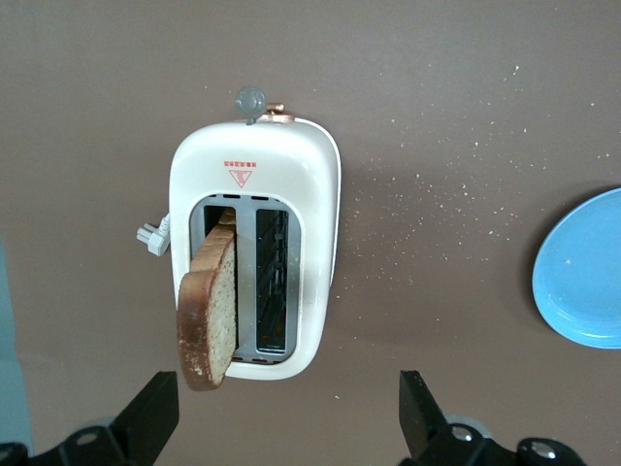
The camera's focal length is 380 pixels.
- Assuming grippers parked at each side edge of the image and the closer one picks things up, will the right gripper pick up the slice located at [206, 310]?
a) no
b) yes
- a
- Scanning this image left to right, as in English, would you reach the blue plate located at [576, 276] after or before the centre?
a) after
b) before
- a
